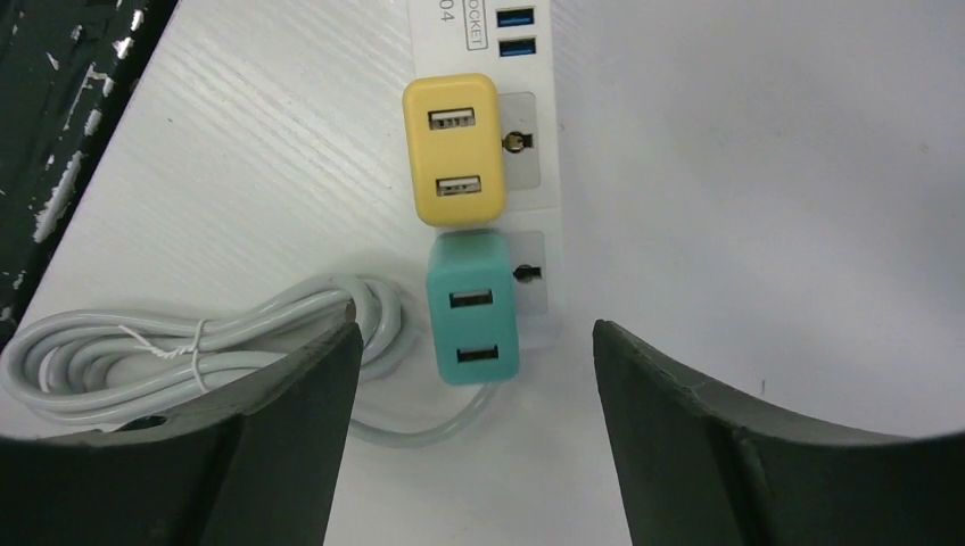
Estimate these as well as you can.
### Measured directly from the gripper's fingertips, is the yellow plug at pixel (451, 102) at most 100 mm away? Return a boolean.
true

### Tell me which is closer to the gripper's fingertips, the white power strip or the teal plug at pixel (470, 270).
teal plug

